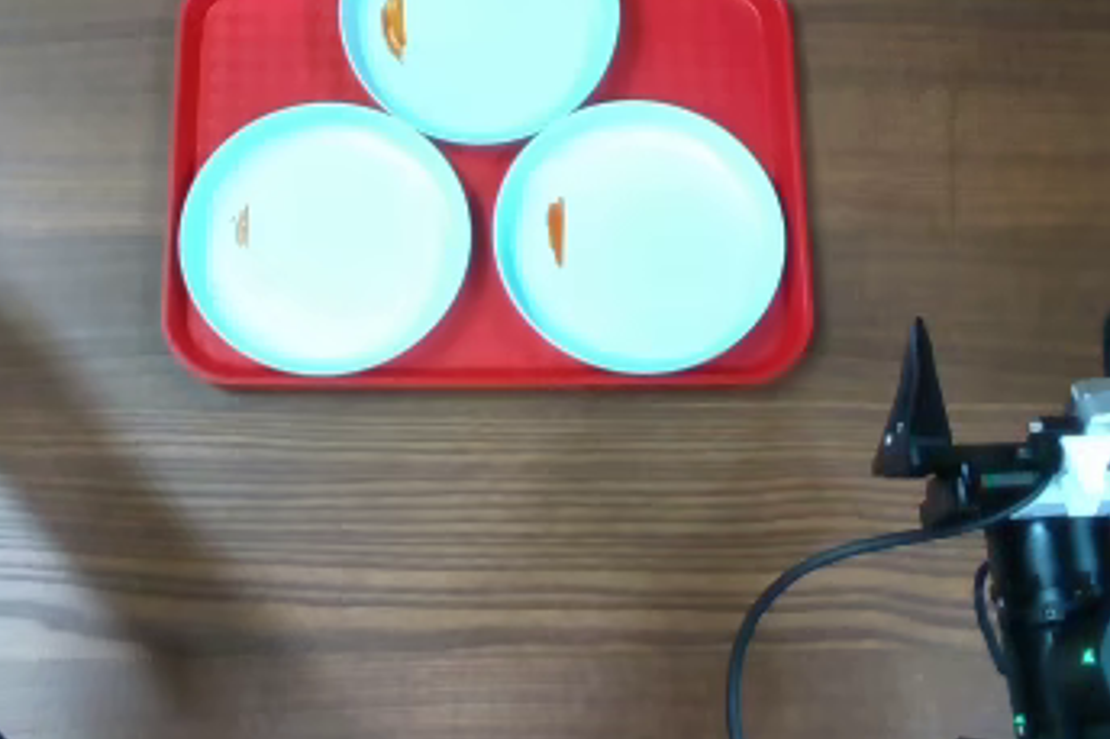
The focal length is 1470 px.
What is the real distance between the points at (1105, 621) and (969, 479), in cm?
10.2
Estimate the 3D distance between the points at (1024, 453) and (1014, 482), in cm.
1.5
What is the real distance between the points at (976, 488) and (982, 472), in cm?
0.8
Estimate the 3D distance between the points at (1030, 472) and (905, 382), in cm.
8.3
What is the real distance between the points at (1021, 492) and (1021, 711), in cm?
10.0
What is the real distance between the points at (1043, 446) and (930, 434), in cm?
5.2
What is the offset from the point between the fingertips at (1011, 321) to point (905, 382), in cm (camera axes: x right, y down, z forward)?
-5.5, 3.1, -0.2
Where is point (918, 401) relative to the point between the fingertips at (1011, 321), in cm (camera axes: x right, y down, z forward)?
-6.1, 3.8, -4.1
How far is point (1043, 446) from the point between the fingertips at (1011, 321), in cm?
8.3
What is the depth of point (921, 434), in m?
0.692
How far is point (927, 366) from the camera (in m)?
0.721
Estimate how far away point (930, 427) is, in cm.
69.5
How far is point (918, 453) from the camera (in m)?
0.689
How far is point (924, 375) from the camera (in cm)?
71.6
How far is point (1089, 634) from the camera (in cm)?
60.8
